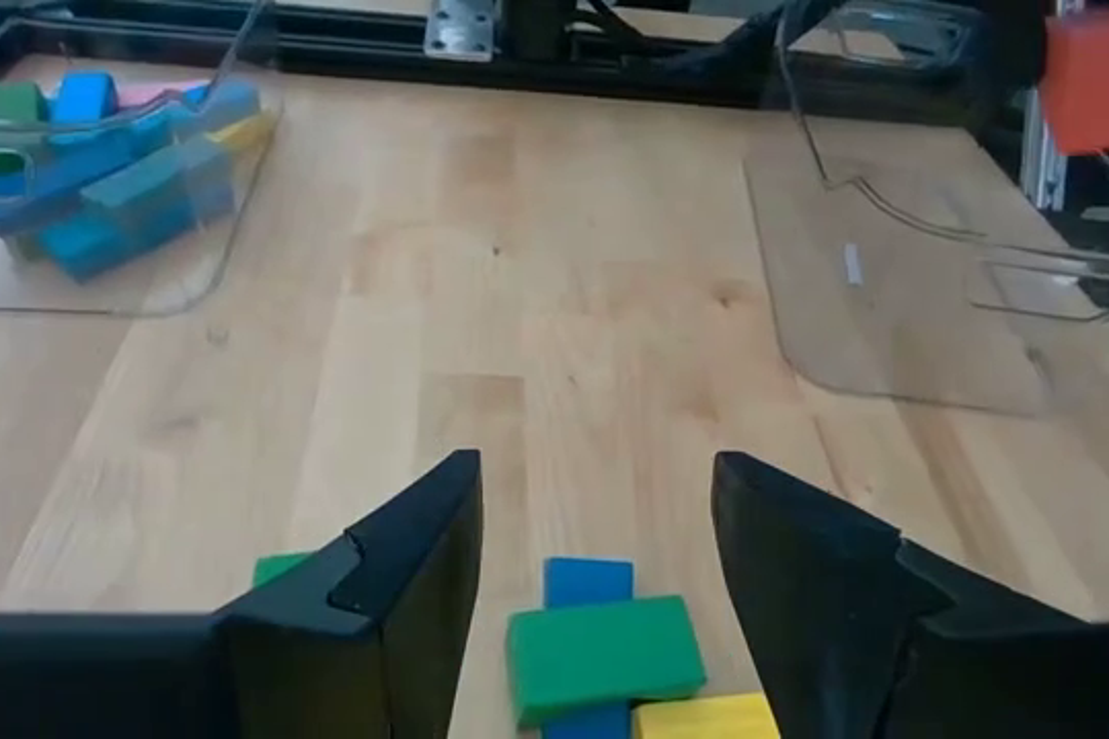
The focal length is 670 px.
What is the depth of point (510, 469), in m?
0.286
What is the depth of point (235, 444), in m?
0.280
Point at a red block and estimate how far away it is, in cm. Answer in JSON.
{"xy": [1099, 85], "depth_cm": 24.4}
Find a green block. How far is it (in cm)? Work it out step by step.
Position in the image: (610, 653)
Endpoints: (510, 673), (695, 637)
Span in pixels = sqrt((695 - 510)^2 + (673 - 637)^2) = 188 px
Physical span ≈ 6.2 cm
Distance from the camera = focal length * physical span / span in pixels = 670 * 6.2 / 188 = 22.1 cm
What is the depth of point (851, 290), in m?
0.389
